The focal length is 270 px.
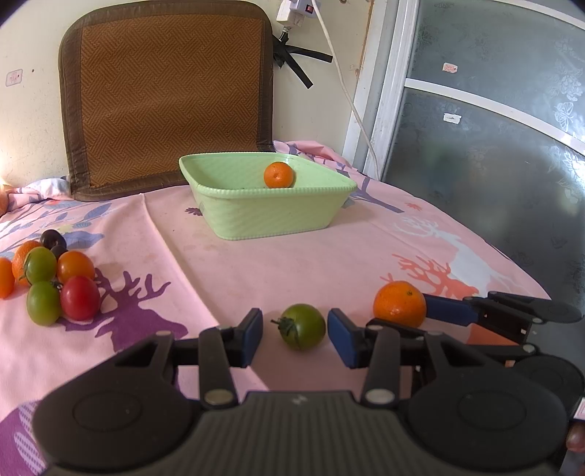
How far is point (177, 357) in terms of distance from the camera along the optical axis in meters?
0.087

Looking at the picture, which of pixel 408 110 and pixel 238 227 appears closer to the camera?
pixel 238 227

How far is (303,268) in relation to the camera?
0.226m

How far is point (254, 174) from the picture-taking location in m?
0.369

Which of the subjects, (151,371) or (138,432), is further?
(151,371)

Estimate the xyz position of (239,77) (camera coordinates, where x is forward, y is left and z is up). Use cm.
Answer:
(40.4, 10.6, 30.9)

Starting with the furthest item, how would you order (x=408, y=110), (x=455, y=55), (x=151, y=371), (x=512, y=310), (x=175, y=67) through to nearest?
1. (x=408, y=110)
2. (x=455, y=55)
3. (x=175, y=67)
4. (x=512, y=310)
5. (x=151, y=371)

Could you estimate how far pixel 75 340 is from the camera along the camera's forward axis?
0.118m

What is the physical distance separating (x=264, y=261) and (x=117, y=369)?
6.61 inches

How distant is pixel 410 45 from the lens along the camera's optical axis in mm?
450

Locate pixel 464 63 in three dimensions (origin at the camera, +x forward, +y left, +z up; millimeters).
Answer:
(383, -343, 390)

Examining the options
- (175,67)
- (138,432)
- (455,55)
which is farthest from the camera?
(455,55)

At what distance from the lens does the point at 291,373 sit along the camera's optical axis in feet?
0.455

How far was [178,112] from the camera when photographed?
0.374 m

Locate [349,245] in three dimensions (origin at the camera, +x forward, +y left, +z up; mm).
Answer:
(273, -51, 7)

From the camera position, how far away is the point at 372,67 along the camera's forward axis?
54.1 centimetres

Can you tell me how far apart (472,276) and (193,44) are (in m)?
0.526

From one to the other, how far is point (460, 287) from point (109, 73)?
1.804 feet

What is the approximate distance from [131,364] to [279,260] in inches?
6.56

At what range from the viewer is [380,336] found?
0.094m

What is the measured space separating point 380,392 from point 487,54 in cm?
62.6

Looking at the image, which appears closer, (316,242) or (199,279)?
(199,279)

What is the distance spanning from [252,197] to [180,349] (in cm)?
15.0
